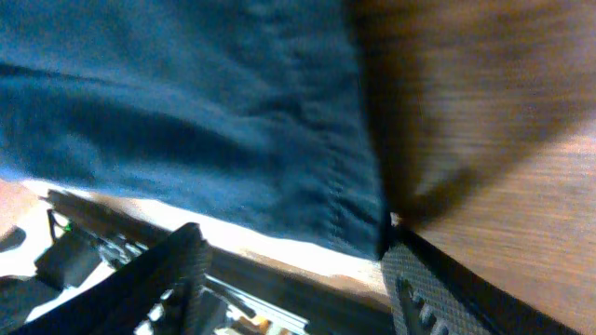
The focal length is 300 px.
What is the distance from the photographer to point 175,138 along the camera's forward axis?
0.100 metres

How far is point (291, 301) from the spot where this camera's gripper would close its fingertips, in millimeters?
102

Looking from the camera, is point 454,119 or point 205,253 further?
point 205,253

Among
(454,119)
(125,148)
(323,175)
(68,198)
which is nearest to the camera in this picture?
(454,119)

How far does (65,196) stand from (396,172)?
51.9cm

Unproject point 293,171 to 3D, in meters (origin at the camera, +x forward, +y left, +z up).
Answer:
(0.086, 0.000, -0.002)

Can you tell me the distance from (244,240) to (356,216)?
0.110 metres

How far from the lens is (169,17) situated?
6.9 centimetres

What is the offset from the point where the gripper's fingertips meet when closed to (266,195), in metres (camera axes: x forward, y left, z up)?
(0.001, 0.009, 0.025)

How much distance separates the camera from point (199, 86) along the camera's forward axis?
0.264 feet

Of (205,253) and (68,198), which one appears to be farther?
(68,198)

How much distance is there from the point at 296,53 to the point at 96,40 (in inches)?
2.50

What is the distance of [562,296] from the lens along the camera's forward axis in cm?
7.9

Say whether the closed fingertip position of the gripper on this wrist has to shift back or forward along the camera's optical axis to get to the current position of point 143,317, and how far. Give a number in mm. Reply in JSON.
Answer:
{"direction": "back", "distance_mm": 36}

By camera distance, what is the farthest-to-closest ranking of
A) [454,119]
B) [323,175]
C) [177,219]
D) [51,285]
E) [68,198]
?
[68,198] > [51,285] > [177,219] > [323,175] > [454,119]

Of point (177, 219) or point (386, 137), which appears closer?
point (386, 137)

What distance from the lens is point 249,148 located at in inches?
3.52

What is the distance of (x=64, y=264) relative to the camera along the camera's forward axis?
1.160ft

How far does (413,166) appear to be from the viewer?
0.230 feet

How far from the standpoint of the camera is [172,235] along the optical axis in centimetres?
8.1

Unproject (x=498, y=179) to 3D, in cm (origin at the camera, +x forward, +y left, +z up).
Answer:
(6.1, -4.2, -0.3)

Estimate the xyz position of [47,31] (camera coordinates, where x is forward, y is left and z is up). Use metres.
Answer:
(0.092, 0.077, 0.042)

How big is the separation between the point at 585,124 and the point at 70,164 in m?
0.164

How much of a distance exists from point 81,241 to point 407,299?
418mm

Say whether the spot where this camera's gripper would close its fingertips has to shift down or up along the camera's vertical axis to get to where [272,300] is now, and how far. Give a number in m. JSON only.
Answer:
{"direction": "down", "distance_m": 0.050}

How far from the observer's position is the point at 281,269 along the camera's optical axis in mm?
188

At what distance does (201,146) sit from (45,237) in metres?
0.545
